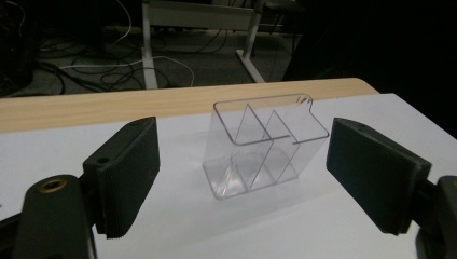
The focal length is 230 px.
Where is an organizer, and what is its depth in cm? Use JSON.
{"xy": [259, 146], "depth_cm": 22.6}
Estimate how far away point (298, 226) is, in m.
0.273
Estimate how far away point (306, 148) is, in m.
0.263
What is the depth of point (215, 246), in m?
0.240
